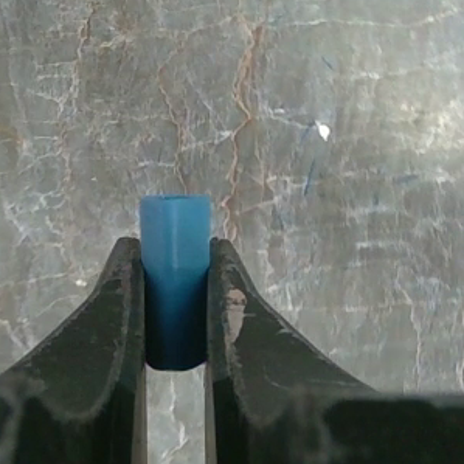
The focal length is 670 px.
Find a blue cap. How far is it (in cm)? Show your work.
Location: (171, 213)
Edge pixels: (175, 196), (175, 370)
Span in pixels = 370 - 196 = 174 px
Real span ~ 3.4 cm
Distance from the camera = focal length * real span / span in pixels = 670 * 3.4 / 174 = 13.1 cm
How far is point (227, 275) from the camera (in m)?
0.12
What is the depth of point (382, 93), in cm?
22.0
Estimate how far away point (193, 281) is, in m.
0.12
